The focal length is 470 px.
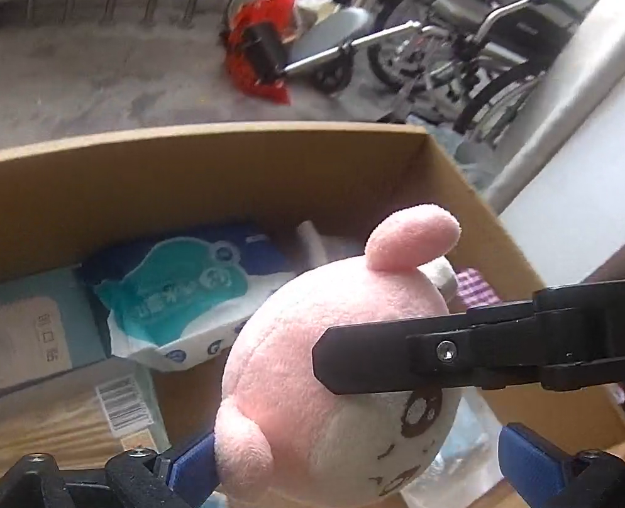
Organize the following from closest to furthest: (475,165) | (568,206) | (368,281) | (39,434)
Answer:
1. (368,281)
2. (39,434)
3. (568,206)
4. (475,165)

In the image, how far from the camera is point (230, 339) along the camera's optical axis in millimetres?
264

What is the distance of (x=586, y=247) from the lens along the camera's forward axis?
0.914m

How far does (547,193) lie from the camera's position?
99.8cm

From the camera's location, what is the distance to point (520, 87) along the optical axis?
1095mm

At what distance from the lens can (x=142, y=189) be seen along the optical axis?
0.850ft

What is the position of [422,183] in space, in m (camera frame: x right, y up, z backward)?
(0.084, 0.056, -0.358)

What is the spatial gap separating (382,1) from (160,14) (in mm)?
753

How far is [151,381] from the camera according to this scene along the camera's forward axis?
0.260 metres

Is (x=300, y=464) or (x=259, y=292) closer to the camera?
(x=300, y=464)

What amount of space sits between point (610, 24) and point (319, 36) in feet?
2.138

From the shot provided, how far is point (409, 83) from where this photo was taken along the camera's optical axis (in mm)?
1082

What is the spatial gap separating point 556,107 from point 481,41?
9.46 inches

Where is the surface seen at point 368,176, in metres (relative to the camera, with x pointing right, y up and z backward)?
(0.042, 0.059, -0.353)

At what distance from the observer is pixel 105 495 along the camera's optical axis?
0.082 metres

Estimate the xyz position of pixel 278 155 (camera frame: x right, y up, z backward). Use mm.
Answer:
(-22, 62, -293)

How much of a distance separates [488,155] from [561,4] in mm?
475

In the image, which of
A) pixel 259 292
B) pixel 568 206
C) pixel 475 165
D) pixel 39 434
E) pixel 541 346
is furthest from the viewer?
pixel 475 165

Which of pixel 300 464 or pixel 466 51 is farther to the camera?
pixel 466 51

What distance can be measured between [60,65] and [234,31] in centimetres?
52.6

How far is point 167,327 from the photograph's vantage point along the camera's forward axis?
0.805 ft

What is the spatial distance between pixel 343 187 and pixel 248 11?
43.82 inches
